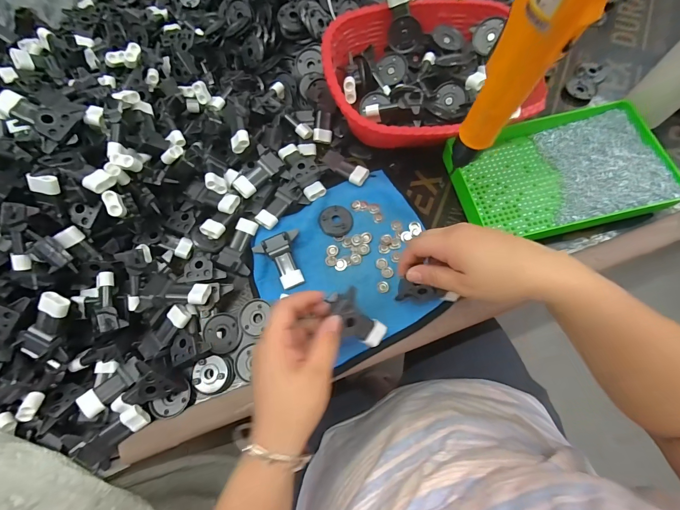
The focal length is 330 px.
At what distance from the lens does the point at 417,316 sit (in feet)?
1.161

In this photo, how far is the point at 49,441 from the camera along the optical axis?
1.069 feet

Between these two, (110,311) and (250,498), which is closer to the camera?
(250,498)

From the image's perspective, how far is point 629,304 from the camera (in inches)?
10.01

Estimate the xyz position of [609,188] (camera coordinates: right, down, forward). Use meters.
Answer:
(0.321, -0.079, 0.391)

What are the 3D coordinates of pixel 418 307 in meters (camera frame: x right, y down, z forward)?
(0.086, 0.058, 0.358)

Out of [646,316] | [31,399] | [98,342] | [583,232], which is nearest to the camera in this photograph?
[646,316]

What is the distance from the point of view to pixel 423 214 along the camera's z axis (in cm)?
41.7

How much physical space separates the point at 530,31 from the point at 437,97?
0.226 metres

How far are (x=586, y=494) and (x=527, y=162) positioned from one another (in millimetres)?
356

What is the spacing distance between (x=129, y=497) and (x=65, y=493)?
6.0cm

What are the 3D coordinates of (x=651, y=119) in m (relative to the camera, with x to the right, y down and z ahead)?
(0.401, -0.175, 0.422)

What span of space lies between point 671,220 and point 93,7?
91.9 centimetres

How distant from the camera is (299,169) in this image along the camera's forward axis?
15.93 inches

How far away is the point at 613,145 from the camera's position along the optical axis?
409 mm

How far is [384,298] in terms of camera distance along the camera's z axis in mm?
371

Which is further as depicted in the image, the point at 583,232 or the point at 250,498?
the point at 583,232

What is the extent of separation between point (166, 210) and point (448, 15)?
0.441m

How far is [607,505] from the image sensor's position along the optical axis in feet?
0.674

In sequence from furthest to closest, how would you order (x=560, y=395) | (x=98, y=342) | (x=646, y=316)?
(x=560, y=395) > (x=98, y=342) > (x=646, y=316)

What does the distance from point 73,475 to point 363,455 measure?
0.283 m

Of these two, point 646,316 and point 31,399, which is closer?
point 646,316

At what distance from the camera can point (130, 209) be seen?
0.360 metres
